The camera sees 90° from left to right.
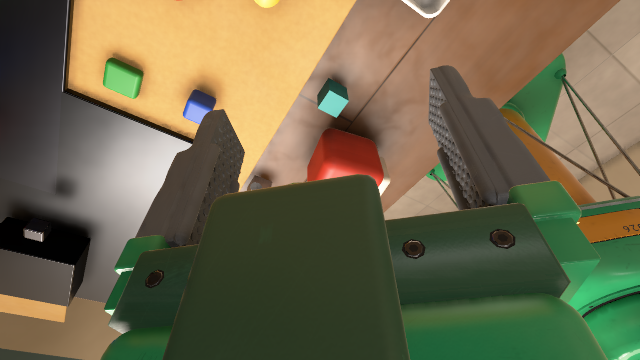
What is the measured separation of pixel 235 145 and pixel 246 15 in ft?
0.540

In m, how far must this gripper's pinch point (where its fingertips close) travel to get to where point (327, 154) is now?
0.166

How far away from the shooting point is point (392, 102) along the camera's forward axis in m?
0.341

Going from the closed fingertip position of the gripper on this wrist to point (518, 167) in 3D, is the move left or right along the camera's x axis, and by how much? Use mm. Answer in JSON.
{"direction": "right", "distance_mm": 52}

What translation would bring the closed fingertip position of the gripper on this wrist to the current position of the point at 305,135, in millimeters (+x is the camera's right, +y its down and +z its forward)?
(-20, -19, 213)

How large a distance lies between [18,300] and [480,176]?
0.809 m

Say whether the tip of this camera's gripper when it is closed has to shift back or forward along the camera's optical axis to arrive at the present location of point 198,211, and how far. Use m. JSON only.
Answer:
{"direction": "back", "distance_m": 0.044}

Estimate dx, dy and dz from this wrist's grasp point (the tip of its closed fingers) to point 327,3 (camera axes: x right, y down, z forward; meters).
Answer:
(0.002, -0.113, 0.108)

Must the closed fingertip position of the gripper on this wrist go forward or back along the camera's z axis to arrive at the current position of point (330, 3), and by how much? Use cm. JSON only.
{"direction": "forward", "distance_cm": 10.8}

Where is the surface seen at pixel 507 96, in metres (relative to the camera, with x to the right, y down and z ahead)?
(0.198, -0.088, 0.339)

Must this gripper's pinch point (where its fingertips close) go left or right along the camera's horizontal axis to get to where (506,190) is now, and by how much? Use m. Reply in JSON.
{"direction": "right", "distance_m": 0.046}

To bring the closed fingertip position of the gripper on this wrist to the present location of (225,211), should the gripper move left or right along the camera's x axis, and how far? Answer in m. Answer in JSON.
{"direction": "left", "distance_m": 0.020}

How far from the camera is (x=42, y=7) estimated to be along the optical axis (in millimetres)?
253

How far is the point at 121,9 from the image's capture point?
26.3 centimetres

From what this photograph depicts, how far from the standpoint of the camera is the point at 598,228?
0.484 meters

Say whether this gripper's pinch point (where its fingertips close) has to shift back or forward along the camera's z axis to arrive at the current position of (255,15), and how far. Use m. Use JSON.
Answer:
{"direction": "forward", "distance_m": 0.113}

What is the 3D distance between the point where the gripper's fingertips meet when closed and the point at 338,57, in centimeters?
17.4

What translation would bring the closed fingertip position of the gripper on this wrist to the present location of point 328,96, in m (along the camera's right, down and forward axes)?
(0.004, -0.048, 0.150)

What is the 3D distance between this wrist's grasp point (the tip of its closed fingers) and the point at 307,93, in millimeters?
186

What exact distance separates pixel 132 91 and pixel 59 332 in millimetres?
1566
